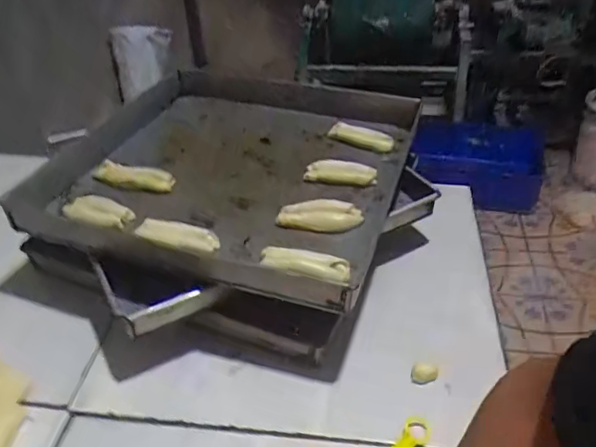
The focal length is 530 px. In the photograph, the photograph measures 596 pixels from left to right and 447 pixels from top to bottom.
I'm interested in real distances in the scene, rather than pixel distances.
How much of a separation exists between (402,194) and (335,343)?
0.298m

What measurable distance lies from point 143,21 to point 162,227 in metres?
0.305

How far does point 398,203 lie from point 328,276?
0.921 ft

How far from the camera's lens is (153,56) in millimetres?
817

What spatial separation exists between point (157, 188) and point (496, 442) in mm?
550

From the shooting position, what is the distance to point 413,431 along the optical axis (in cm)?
55.6

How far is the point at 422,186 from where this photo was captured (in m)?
0.809

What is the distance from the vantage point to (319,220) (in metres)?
0.669

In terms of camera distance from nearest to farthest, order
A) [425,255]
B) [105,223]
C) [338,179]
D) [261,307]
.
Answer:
[261,307] < [105,223] < [338,179] < [425,255]

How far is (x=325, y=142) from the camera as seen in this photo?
85.9 centimetres

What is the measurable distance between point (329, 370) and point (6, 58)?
0.773 meters

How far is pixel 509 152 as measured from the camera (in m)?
0.758

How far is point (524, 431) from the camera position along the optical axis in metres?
0.359

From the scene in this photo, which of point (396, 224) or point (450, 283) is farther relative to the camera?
point (450, 283)

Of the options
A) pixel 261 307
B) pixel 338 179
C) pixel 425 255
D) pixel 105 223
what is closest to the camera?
pixel 261 307

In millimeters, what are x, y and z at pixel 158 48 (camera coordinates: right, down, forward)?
(-209, -262, 800)

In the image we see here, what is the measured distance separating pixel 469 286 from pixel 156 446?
53.8cm

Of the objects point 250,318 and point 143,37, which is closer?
point 250,318

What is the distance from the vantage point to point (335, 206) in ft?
2.216

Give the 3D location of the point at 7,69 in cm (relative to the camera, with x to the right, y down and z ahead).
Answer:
(-51.2, -27.2, 94.9)

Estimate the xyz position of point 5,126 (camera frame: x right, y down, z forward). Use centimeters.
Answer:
(-56.4, -18.6, 103.6)

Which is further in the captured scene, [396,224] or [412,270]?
[412,270]

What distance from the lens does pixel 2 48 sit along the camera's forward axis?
92.3 cm
